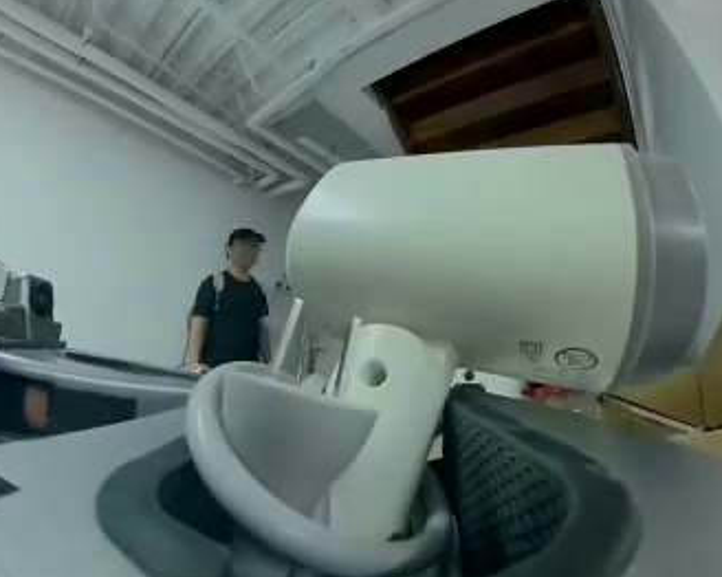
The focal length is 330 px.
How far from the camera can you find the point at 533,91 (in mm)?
1419

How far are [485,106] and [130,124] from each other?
233.3 cm

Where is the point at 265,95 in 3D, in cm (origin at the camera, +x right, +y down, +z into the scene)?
(-67.6, -129.9, 198.7)

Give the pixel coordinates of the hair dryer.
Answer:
(485, 267)

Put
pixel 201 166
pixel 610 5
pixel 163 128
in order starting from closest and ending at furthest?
1. pixel 610 5
2. pixel 163 128
3. pixel 201 166

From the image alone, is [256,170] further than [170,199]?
Yes

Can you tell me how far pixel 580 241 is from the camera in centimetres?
6.2

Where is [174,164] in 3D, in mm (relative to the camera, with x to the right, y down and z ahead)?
(-1375, -864, 2137)

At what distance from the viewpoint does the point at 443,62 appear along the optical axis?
154.0cm

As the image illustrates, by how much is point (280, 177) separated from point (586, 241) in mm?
2669

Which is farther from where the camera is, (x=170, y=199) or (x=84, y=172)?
(x=170, y=199)

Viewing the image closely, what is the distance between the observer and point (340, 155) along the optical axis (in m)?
2.555

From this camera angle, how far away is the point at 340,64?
4.819 ft

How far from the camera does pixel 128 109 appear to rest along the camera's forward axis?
1.733m

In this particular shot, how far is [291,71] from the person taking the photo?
1615mm

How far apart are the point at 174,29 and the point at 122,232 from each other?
1318mm

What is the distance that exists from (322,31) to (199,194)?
4.856ft

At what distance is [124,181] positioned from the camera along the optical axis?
1876mm
